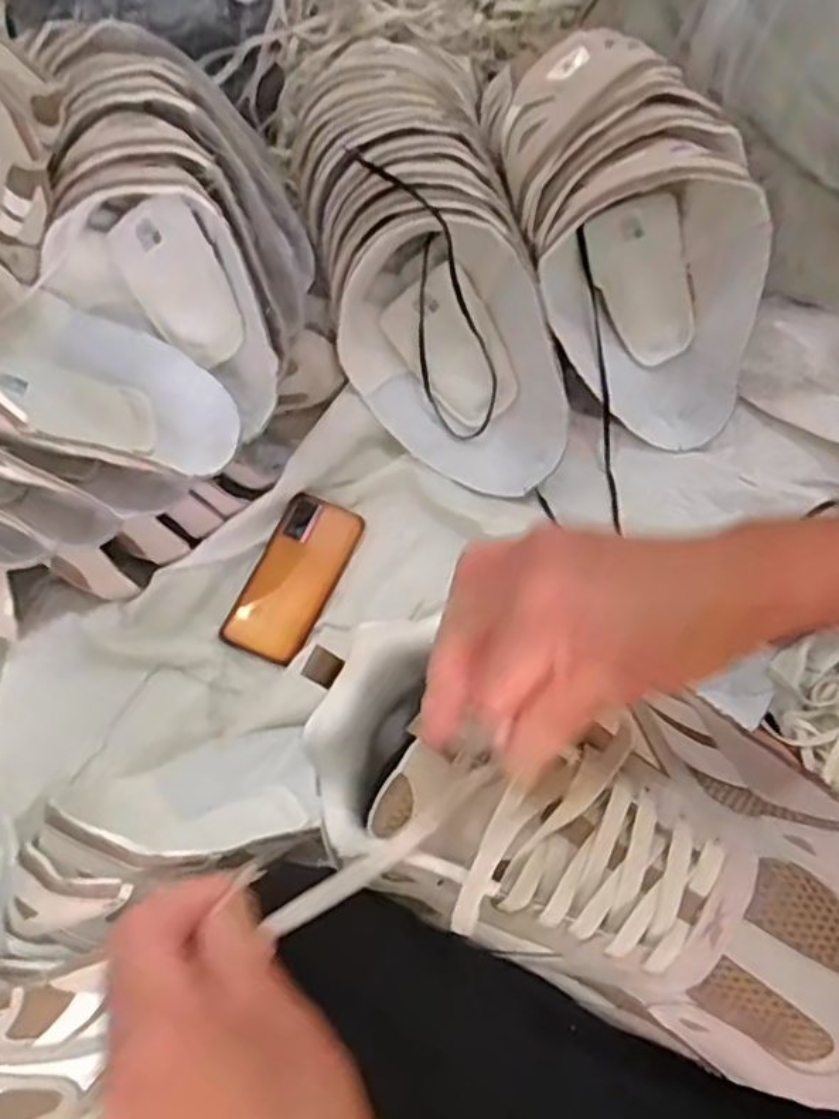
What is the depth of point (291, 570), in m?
0.754
